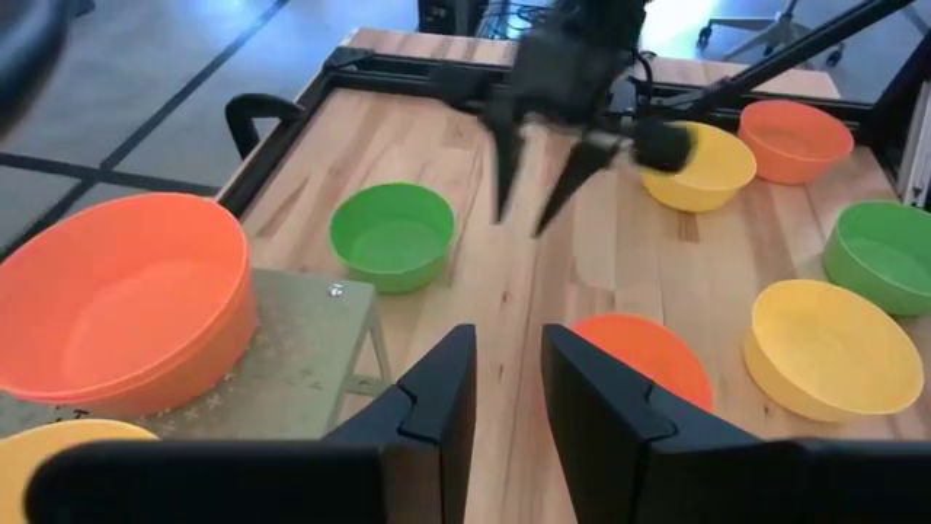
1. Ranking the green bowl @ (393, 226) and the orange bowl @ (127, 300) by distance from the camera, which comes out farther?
The green bowl
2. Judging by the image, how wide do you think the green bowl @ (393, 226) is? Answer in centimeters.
Roughly 11.8 centimeters
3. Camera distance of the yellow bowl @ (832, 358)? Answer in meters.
Roughly 0.407 meters
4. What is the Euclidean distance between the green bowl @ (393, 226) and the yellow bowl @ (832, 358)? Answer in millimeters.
Roughly 430 millimeters
